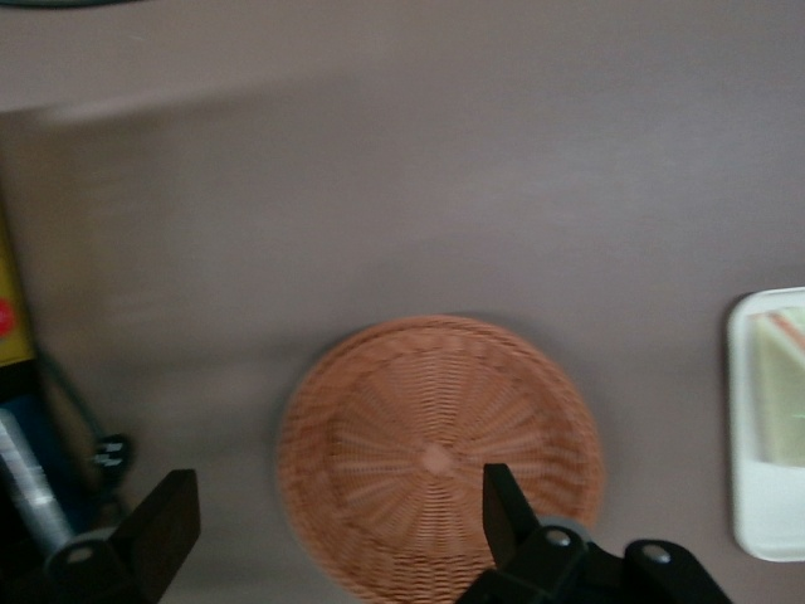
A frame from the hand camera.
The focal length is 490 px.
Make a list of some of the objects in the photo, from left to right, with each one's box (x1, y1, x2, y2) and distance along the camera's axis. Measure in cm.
1. round wicker basket: [279, 316, 604, 604], 49.1 cm
2. white plastic tray: [728, 287, 805, 561], 47.1 cm
3. green sponge: [755, 308, 805, 467], 44.9 cm

